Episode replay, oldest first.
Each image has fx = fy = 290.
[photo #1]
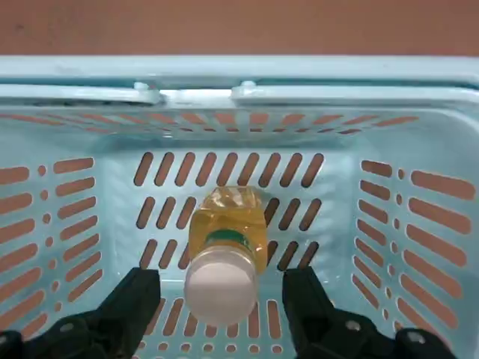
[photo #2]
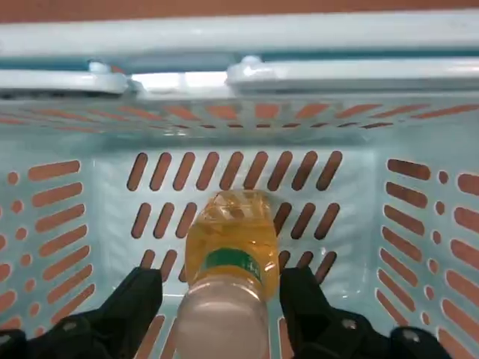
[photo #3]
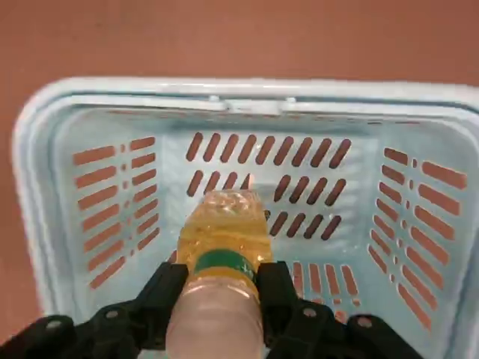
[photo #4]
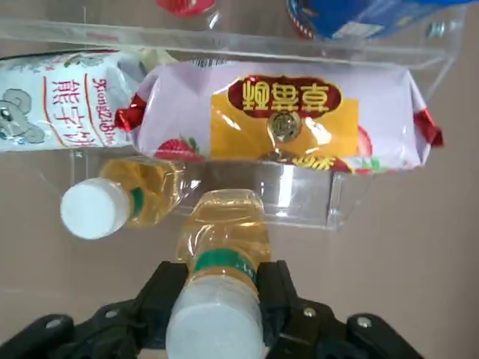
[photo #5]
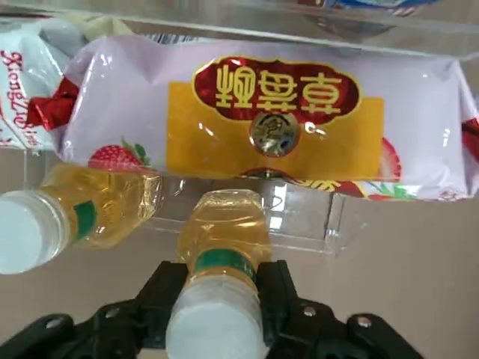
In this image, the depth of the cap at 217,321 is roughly 10 centimeters.
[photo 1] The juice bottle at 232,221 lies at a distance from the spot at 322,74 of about 12 centimeters.
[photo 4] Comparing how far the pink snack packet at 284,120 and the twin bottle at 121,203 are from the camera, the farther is the twin bottle.
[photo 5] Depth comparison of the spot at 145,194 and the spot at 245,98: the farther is the spot at 145,194.
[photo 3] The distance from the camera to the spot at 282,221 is 37 centimeters.
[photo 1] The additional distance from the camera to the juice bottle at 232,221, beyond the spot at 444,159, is 4 centimeters.
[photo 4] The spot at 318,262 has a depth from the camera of 36 centimeters.
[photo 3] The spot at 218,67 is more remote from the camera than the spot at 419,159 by 9 centimeters.
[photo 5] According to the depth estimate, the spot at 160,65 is 11 centimeters from the camera.
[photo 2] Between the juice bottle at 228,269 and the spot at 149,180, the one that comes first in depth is the juice bottle at 228,269.
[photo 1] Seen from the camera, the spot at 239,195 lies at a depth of 26 centimeters.
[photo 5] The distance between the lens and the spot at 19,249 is 14 centimeters.
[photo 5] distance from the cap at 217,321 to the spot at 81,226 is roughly 12 centimeters
